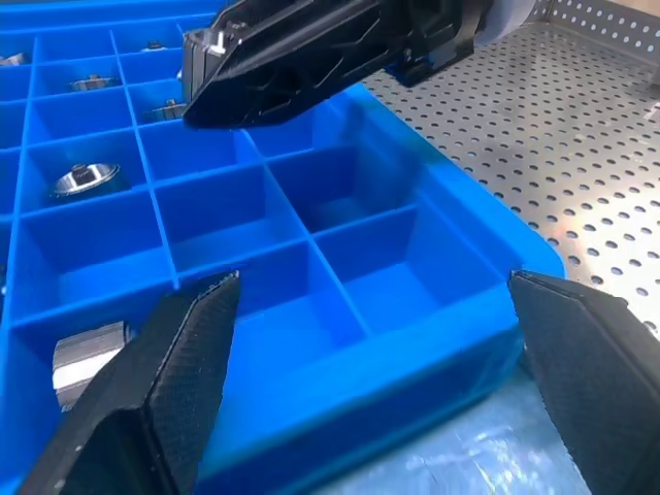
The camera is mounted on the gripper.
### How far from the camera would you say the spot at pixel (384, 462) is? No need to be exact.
Roughly 0.14 m.

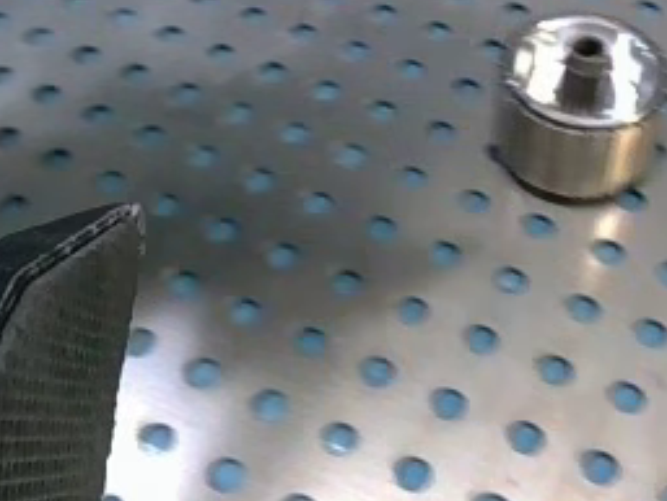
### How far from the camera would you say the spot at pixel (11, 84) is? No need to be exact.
Roughly 0.29 m.

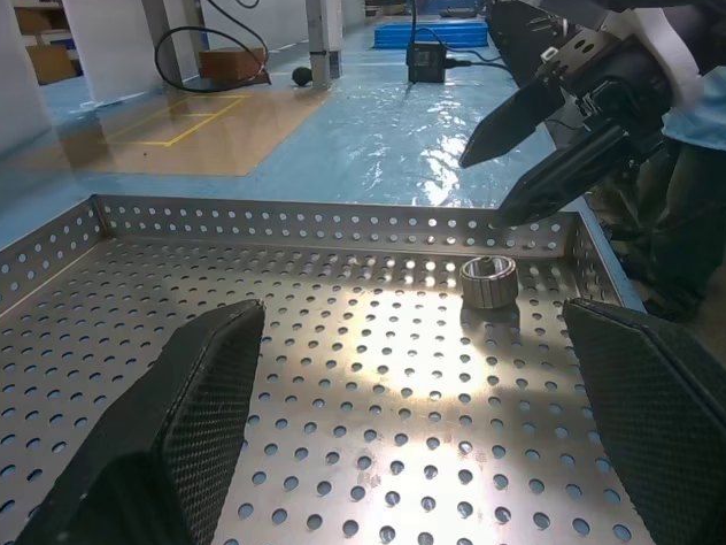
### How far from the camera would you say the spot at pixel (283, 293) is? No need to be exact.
Roughly 0.31 m.

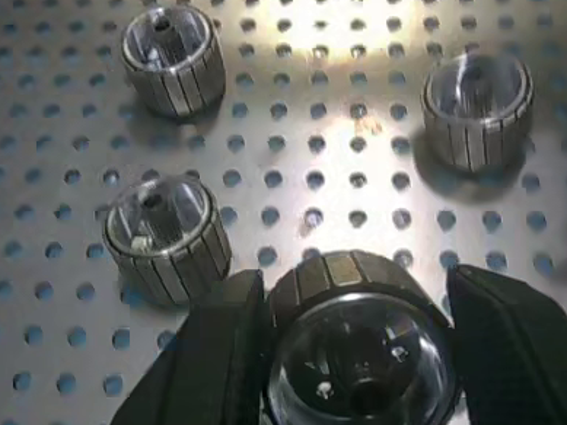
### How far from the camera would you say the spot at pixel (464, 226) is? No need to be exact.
Roughly 0.19 m.

